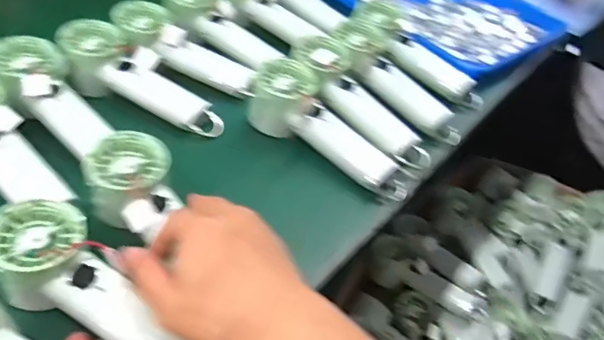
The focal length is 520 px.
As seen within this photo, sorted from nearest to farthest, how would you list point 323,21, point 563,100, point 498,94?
1. point 498,94
2. point 323,21
3. point 563,100

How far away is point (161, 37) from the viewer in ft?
1.961

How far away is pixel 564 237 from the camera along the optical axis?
0.920 m

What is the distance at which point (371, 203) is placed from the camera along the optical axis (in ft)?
1.677

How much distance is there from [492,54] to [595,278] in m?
0.436

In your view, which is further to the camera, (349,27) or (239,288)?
(349,27)

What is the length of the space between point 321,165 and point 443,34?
0.353 metres

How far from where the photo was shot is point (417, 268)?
32.77 inches

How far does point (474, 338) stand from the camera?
83.9cm

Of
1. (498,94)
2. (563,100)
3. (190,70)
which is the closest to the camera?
(190,70)

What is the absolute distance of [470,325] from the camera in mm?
849

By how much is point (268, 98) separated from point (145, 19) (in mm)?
204

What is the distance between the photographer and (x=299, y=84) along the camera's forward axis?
0.552 metres

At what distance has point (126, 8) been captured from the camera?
61.7cm

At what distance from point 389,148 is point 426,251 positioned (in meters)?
0.363

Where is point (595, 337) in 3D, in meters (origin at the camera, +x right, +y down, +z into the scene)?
(0.488, 0.279, 0.860)

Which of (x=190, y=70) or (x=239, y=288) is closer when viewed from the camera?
(x=239, y=288)

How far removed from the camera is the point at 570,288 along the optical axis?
89.6 centimetres

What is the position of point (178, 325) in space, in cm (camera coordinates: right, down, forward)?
(-7.3, 9.3, 30.8)

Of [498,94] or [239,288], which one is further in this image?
[498,94]

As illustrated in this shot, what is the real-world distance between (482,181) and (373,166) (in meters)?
0.654

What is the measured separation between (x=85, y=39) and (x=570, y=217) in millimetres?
837

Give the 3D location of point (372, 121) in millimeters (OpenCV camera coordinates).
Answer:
(77, -53, 561)
